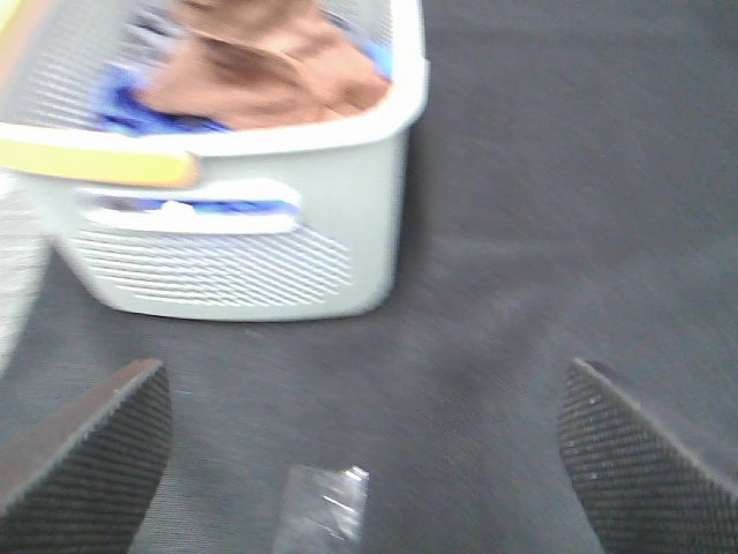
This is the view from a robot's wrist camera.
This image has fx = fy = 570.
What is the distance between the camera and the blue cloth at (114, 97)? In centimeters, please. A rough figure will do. Depth: 49cm.
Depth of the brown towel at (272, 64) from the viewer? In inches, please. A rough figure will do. I'd estimate 19in.
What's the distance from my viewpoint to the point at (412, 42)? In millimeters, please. Depth: 344mm.
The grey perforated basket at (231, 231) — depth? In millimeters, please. It's roughly 332mm from the lens.
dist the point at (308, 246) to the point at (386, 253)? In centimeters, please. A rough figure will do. They're about 7cm apart.
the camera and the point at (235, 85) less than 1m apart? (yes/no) yes
